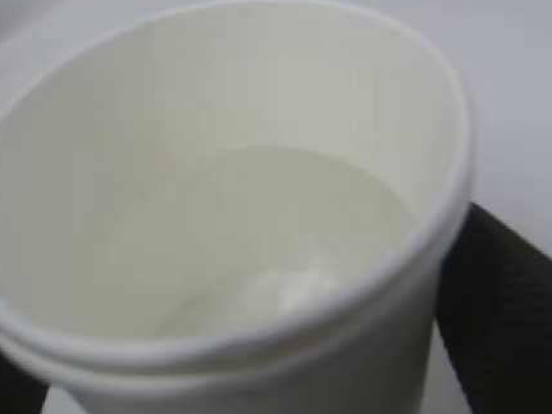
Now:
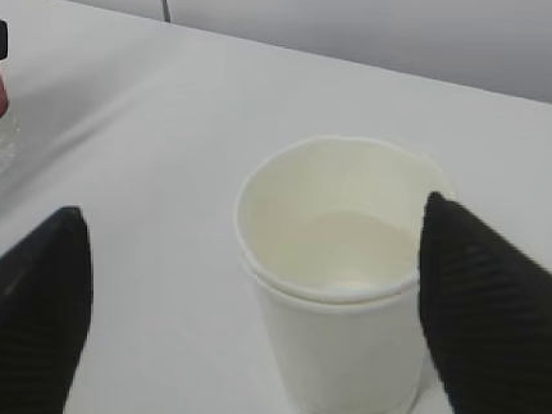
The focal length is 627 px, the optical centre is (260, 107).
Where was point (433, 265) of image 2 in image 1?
on the gripper
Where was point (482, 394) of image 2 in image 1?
on the gripper
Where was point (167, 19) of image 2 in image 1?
out of view
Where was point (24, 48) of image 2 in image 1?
out of view
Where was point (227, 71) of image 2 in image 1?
out of view
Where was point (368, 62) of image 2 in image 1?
out of view
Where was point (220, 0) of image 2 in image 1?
out of view
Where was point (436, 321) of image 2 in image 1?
on the gripper
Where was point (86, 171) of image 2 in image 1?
out of view
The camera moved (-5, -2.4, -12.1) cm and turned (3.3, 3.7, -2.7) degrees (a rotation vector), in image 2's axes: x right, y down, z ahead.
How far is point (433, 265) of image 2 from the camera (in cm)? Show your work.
Match in image 1: it moves with the camera, so can't triangulate
Estimated depth: about 11.0 cm
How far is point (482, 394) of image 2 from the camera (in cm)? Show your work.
Match in image 1: it moves with the camera, so can't triangulate
Estimated depth: about 9.3 cm
